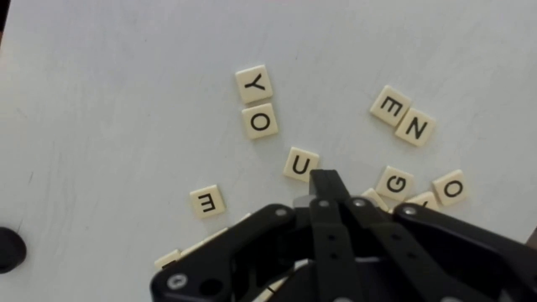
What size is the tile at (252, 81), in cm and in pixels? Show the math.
Physical size ~ 1.9 cm
Opposite edges: (249, 68), (258, 100)
Size in pixels = sqrt((258 - 249)**2 + (100 - 68)**2) = 33 px
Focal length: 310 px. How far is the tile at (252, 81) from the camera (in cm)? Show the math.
Distance = focal length * physical size / size in pixels = 310 * 1.9 / 33 = 17.8 cm
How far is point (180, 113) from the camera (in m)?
0.19
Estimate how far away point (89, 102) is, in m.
0.19
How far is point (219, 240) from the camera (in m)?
0.10
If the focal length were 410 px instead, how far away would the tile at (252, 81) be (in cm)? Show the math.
Distance = focal length * physical size / size in pixels = 410 * 1.9 / 33 = 23.6 cm
